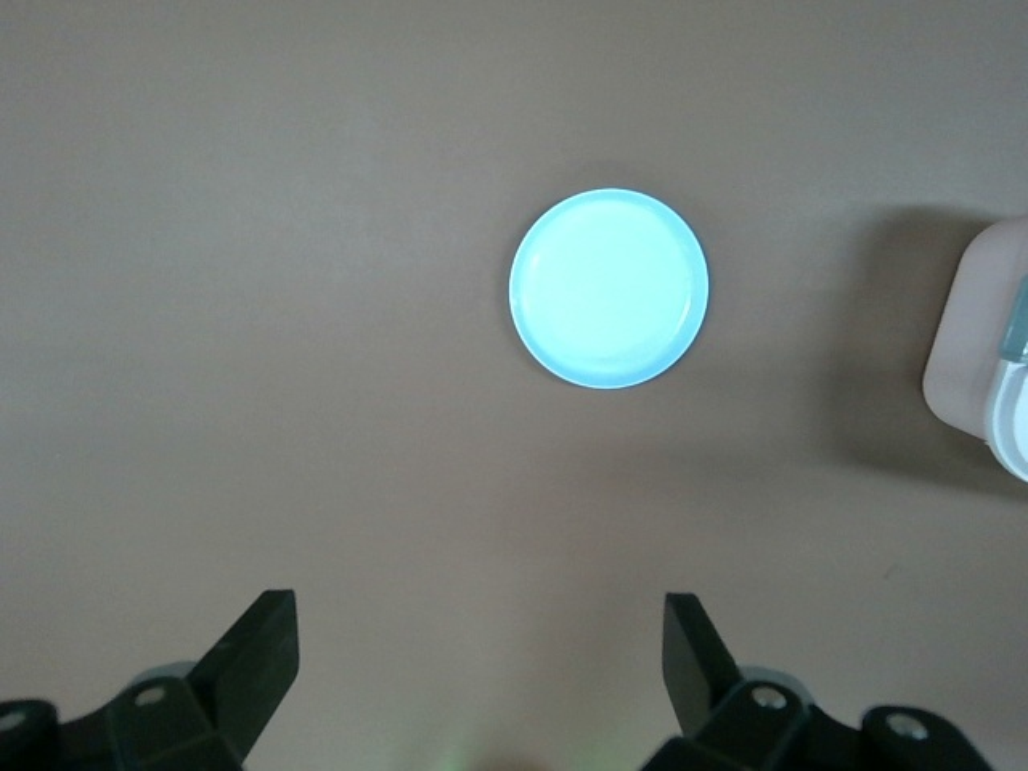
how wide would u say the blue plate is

185 mm

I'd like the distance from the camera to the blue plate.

592 mm

